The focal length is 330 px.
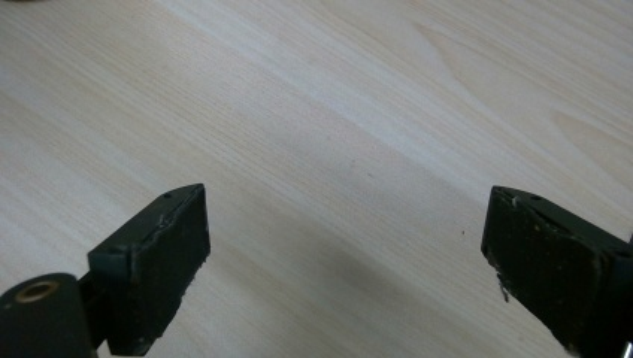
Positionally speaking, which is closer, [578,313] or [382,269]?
[578,313]

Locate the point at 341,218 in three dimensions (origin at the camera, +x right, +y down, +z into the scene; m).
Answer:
(0.012, 0.018, 0.150)

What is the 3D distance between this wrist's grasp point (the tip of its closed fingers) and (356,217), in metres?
0.04

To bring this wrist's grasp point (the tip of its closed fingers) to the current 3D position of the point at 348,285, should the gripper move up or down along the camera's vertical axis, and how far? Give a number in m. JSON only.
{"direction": "down", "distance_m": 0.041}

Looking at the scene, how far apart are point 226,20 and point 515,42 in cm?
15.9

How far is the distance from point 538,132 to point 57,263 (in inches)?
9.29

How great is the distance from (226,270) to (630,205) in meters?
0.20

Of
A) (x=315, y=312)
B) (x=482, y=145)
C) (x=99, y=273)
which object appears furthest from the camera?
(x=482, y=145)

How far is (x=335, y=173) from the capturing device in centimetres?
15.5

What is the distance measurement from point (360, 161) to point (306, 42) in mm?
71

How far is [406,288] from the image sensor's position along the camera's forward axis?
145mm

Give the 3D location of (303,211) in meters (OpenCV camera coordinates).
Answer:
(-0.006, 0.015, 0.150)

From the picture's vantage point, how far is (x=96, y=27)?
6.57 inches

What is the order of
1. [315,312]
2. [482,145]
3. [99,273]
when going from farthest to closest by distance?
[482,145]
[315,312]
[99,273]

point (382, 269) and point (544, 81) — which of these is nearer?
point (382, 269)

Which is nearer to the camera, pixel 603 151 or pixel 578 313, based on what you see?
pixel 578 313

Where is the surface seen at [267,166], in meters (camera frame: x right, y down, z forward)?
(-0.023, -0.006, 0.154)

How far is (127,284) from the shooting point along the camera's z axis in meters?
0.06

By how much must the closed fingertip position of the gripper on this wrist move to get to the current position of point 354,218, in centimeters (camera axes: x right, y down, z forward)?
(0.9, 1.2, 3.8)

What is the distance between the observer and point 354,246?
148mm

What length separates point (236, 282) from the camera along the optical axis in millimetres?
141

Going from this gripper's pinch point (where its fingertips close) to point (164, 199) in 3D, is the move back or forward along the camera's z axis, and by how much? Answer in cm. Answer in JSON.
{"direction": "back", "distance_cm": 2.9}

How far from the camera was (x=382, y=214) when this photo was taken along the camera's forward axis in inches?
5.98

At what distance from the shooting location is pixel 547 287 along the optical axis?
70mm

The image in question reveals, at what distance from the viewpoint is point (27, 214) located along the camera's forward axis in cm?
14.3

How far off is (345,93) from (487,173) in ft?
0.27
